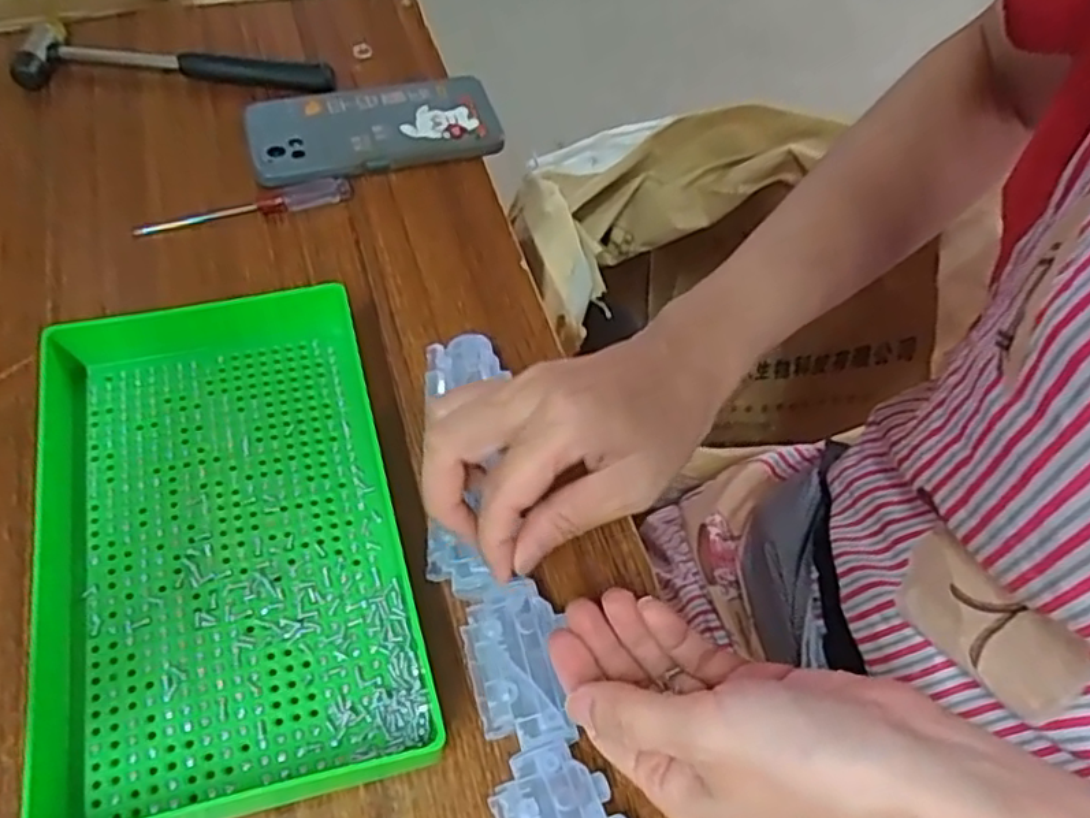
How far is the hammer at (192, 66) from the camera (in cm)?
55.1
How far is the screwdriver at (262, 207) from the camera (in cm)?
49.0
